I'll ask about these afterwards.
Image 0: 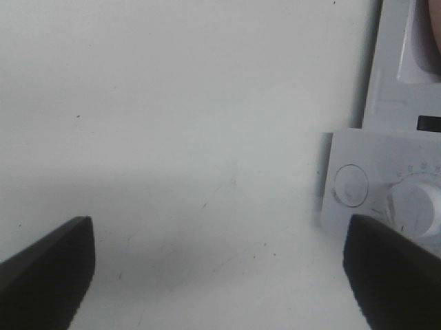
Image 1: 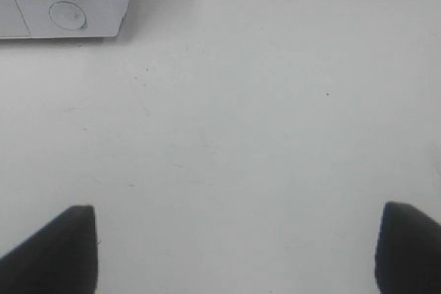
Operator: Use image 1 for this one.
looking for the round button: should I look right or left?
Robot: Left
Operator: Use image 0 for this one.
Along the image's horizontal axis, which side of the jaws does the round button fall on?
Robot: Right
